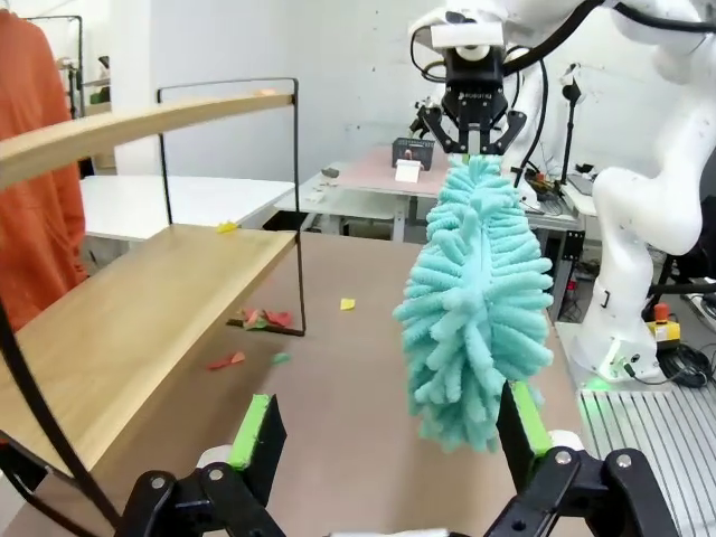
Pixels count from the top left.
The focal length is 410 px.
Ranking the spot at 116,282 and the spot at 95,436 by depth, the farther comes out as the spot at 116,282.
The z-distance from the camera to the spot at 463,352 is 154 mm.
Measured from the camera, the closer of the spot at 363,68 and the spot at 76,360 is the spot at 76,360.
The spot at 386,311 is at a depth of 662 mm.
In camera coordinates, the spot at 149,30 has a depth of 1437 mm.
